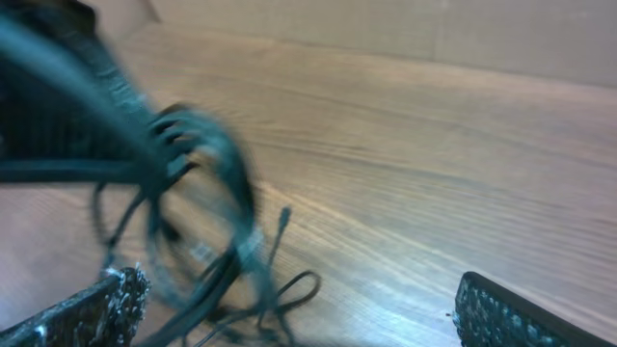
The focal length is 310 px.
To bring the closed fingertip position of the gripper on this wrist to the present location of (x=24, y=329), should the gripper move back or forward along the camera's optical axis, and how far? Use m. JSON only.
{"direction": "back", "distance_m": 0.035}

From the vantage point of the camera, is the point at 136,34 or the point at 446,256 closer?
the point at 446,256

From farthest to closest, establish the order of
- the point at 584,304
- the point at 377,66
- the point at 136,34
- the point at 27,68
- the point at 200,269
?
the point at 136,34 > the point at 377,66 > the point at 200,269 > the point at 584,304 > the point at 27,68

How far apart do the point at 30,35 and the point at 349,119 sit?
18.64 inches

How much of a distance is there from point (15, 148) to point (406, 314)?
35.1cm

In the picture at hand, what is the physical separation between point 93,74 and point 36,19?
0.029 m

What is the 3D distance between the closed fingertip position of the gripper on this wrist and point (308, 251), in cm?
31.7

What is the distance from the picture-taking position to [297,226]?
42.9 centimetres

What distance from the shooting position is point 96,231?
48.7 cm

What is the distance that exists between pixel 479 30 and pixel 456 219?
1.126 feet

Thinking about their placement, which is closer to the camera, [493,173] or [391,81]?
[493,173]

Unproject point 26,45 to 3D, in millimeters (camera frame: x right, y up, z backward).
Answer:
(-88, 40, -98)

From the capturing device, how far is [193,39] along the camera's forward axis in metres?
0.848

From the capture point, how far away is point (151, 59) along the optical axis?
820mm

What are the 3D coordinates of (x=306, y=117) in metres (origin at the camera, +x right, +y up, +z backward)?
(0.001, 0.098, -0.565)

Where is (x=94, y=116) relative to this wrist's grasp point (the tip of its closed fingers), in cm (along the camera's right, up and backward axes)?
(-7.2, 5.4, -1.1)

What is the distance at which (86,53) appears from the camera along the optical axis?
0.116 metres

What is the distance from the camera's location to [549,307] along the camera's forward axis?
317 millimetres

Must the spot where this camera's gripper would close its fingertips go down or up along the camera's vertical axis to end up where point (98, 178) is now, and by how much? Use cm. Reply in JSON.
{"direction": "up", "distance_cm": 3.2}

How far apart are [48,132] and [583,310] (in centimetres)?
44.9

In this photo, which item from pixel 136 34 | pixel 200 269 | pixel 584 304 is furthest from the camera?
pixel 136 34

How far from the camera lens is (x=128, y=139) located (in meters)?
0.109

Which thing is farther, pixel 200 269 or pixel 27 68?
pixel 200 269

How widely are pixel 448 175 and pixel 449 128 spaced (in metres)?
0.094

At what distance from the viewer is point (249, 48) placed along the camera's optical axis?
0.759 metres

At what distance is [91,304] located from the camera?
7.2cm

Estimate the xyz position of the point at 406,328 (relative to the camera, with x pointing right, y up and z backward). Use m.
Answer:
(0.107, -0.166, -0.330)
